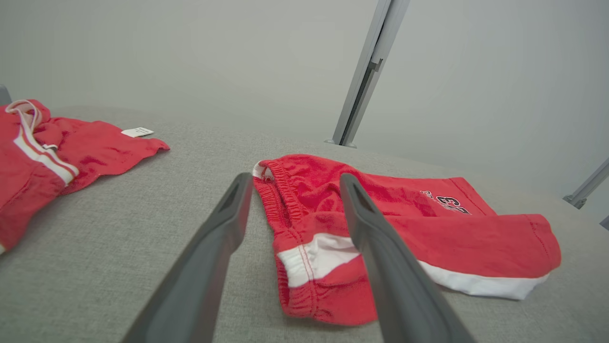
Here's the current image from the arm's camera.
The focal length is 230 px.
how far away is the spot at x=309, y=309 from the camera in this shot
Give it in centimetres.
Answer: 13.8 cm from the camera.
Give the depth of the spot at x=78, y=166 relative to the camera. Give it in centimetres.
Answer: Its depth is about 21.4 cm.
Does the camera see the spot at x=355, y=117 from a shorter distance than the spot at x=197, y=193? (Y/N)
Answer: N
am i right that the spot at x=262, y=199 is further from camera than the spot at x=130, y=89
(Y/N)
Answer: N
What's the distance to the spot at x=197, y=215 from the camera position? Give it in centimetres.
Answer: 21.4 cm from the camera.
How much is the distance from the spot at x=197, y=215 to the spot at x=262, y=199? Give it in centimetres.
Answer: That's roughly 6.2 cm.
